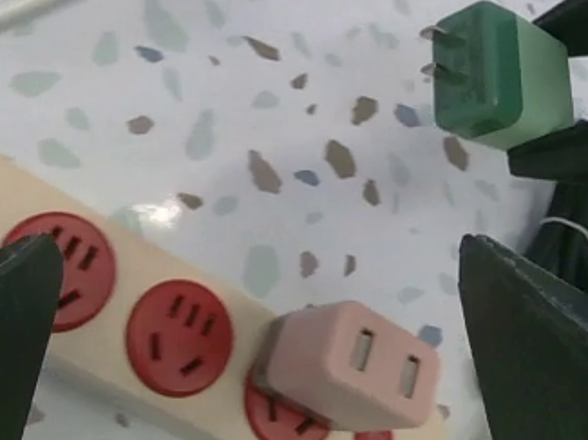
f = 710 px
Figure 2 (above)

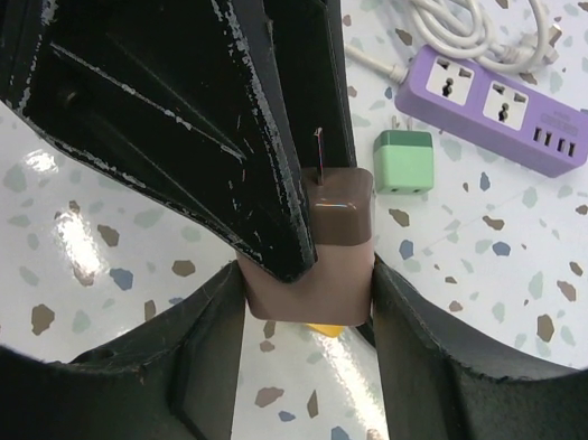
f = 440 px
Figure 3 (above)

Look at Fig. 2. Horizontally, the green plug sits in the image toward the right.
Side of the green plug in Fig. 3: right.
